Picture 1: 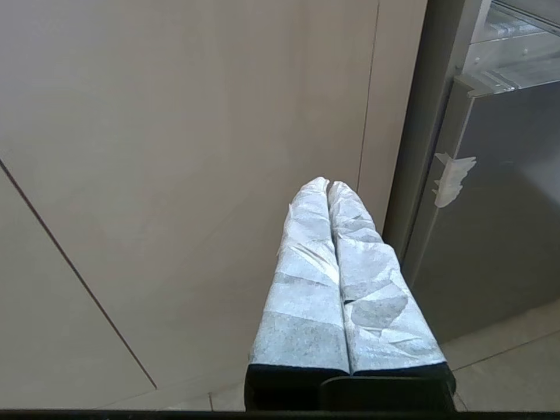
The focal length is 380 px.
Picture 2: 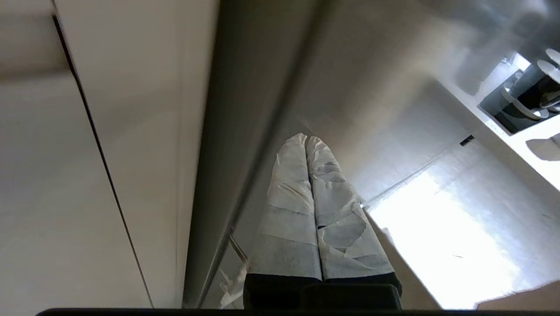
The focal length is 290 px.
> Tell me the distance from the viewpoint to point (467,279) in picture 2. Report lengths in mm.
Approximately 1260 mm.
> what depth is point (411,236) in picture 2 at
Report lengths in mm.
Point (411,236) in picture 2 sits about 1342 mm away.
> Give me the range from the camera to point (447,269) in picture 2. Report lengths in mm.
The depth is 1245 mm.
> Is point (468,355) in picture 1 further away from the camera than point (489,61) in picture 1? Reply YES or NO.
YES
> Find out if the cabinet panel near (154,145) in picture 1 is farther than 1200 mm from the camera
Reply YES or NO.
NO
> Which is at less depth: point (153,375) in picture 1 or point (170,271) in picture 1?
Point (170,271) in picture 1, it seems.
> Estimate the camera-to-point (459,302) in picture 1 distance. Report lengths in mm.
Close to 922 mm.
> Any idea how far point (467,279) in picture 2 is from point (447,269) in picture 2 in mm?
My estimate is 112 mm.
